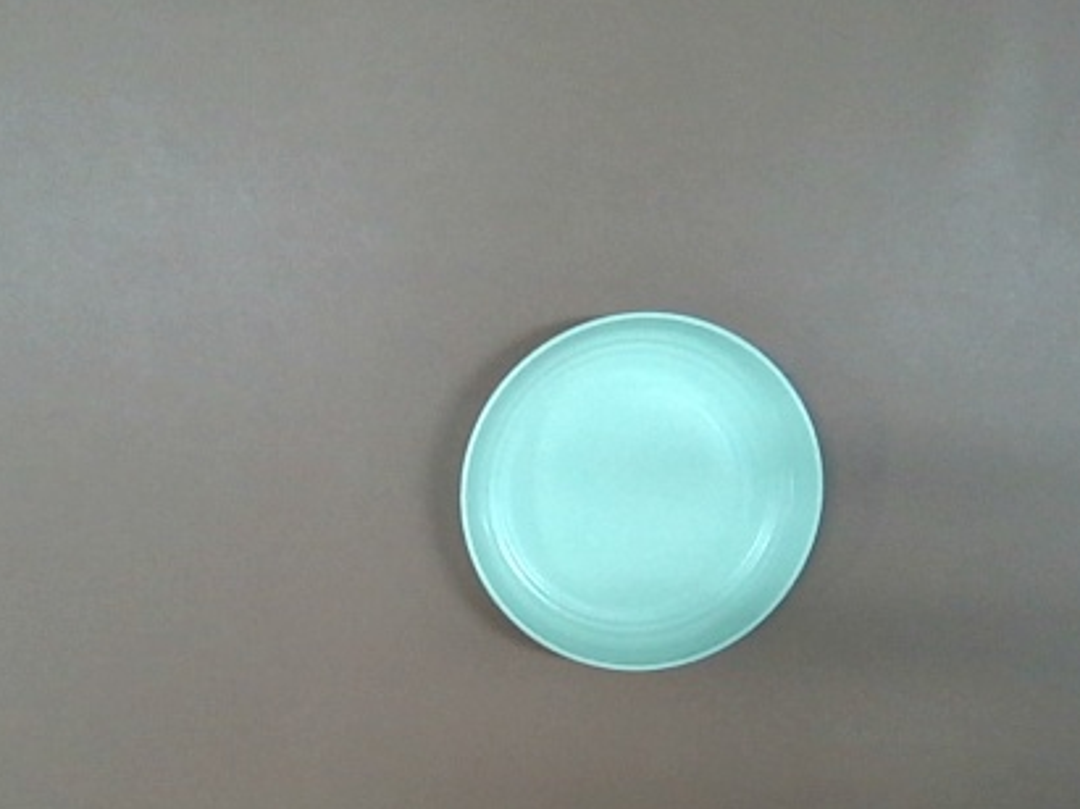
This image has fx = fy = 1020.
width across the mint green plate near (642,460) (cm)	20.2
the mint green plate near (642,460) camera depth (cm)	58.0
